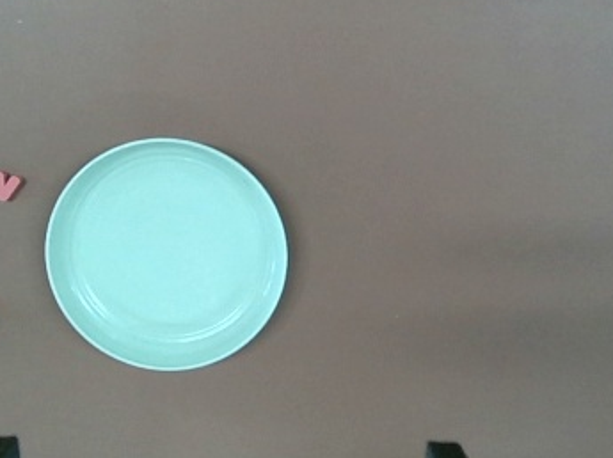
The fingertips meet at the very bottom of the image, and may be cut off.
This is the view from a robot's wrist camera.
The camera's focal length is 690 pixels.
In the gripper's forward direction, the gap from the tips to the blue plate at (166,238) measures 42 centimeters.
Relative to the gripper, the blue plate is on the left.
